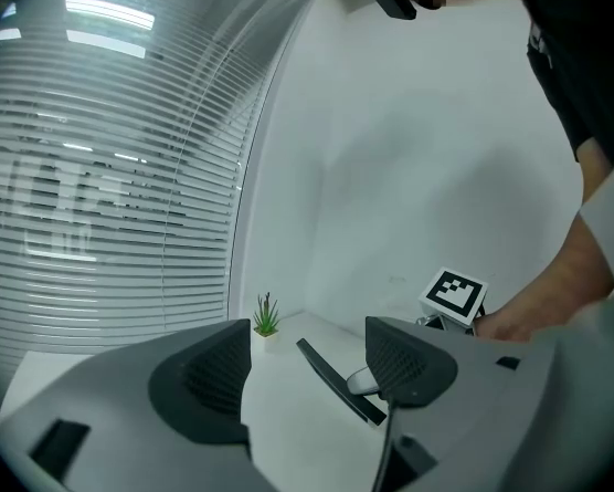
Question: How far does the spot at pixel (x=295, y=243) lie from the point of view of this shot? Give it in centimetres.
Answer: ~56.1 cm

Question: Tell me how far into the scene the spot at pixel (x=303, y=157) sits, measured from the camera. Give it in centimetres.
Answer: ~52.5 cm

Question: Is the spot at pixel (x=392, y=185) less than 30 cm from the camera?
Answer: no

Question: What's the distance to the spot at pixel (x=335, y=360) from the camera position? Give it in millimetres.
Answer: ~371 mm

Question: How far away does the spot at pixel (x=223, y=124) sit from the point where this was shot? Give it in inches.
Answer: ~12.9 in

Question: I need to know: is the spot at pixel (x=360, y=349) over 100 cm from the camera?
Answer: no

